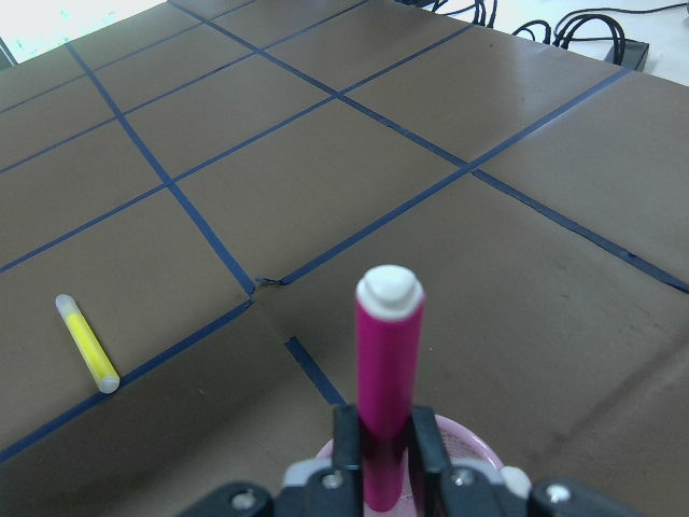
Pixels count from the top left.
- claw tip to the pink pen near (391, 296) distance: 7.4cm.
